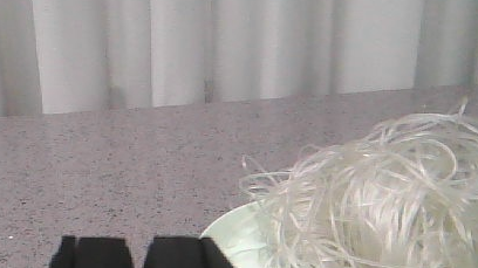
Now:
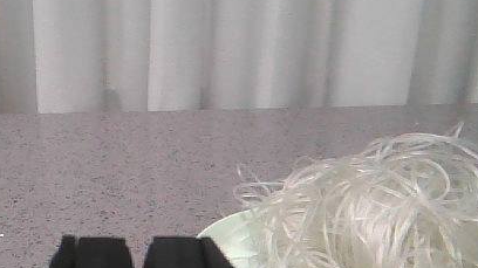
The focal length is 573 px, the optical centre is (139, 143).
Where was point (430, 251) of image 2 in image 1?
[440, 233]
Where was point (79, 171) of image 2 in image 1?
[85, 170]
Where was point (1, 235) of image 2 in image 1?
[10, 237]
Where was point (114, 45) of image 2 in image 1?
[115, 42]
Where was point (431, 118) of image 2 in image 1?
[439, 100]
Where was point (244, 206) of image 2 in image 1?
[251, 198]
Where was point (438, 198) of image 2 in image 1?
[445, 179]
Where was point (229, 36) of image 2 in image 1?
[230, 28]
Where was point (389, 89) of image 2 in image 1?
[395, 73]
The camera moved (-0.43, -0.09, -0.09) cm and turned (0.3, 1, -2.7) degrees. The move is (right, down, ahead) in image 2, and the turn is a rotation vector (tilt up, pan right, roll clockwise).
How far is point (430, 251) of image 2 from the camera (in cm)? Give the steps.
Match in image 1: (440, 233)
Lens distortion: small
Corrected for the turn = (440, 233) rotated by (-0.3, -1, 2.7) degrees = (423, 249)
Parallax in x = 423 - 430 = -7 px, too small to triangulate
Depth by eye ≈ 30.3 cm
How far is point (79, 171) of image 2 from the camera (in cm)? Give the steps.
Match in image 1: (85, 170)
Lens distortion: small
Corrected for the turn = (85, 170) rotated by (-0.3, -1, 2.7) degrees = (74, 170)
Parallax in x = 74 - 79 = -5 px, too small to triangulate
Depth by eye ≈ 55.1 cm
